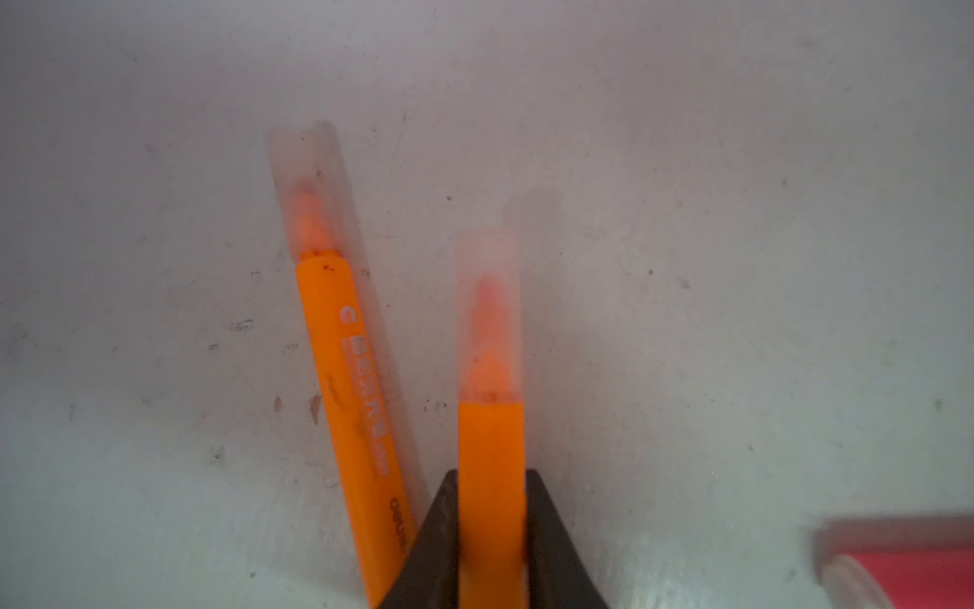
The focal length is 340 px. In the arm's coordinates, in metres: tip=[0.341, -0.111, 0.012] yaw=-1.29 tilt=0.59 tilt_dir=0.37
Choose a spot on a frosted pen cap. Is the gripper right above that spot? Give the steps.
Frosted pen cap: at (302, 153)
Spot straight below the gripper: (487, 495)
Gap right in the picture ≈ -0.059 m
Gap up in the picture ≈ 0.095 m
Picture right, in the arm's axes = (cos(yaw), sin(yaw)) = (cos(-1.29), sin(-1.29)) = (0.277, -0.961)
Picture up, in the arm's axes = (-sin(yaw), cos(yaw)) = (0.961, 0.277)
Move = gap right · picture right + gap up · picture up = -0.059 · (0.277, -0.961) + 0.095 · (0.961, 0.277) = (0.075, 0.083) m
Target = tip + move = (0.341, -0.111) + (0.075, 0.083) = (0.416, -0.028) m
Distance to move = √(0.075² + 0.083²) = 0.112 m
Lined up (within 0.02 m)? 0.112 ≥ 0.02, so no
